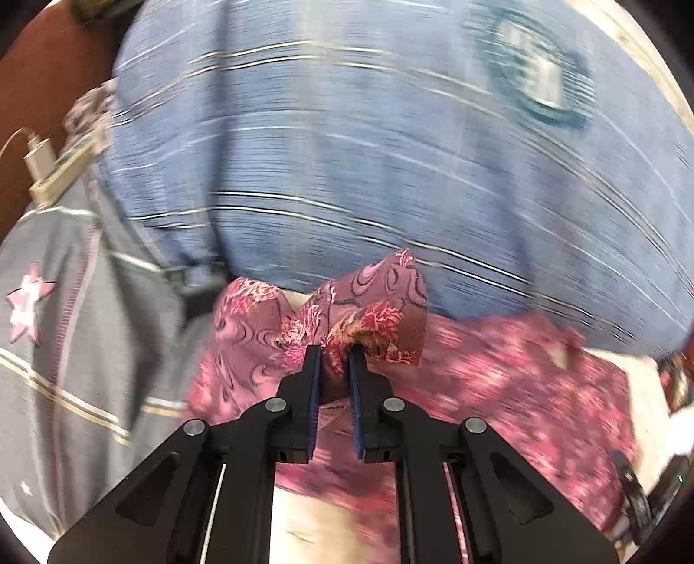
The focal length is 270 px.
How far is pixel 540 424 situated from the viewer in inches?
8.27

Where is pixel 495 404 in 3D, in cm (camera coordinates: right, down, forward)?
(17.2, 12.7, 23.5)

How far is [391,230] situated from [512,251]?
0.127 meters

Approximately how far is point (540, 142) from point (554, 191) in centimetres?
5.1

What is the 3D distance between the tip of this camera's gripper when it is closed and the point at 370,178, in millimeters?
168

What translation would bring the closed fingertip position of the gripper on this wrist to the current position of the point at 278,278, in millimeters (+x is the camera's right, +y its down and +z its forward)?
(-65, -45, 158)

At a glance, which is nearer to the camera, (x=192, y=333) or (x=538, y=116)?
(x=538, y=116)

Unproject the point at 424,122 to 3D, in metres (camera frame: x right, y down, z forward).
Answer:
(0.077, -0.147, 0.196)

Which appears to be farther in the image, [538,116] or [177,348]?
[177,348]

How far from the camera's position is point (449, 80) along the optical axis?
17.2cm

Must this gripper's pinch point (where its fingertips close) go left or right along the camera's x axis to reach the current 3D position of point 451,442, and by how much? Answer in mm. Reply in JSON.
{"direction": "right", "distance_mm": 33}

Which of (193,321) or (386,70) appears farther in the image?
(193,321)

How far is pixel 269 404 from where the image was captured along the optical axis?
0.247 feet

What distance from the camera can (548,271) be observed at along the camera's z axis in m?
0.224

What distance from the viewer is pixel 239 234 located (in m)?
0.270

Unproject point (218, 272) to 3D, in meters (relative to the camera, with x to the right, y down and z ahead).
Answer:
(-0.138, -0.018, 0.288)

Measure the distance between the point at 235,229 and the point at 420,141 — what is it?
0.204 m

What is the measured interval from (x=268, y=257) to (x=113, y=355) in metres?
0.202

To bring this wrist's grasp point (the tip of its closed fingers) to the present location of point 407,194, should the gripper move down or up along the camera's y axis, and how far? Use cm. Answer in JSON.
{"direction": "up", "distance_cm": 12.0}

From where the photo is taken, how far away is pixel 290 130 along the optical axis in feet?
0.721

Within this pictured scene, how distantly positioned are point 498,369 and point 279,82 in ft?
1.254

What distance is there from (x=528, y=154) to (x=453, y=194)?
9.4 centimetres

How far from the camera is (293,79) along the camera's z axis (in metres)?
0.196

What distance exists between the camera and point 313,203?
0.812ft

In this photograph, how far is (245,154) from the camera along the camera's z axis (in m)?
0.231
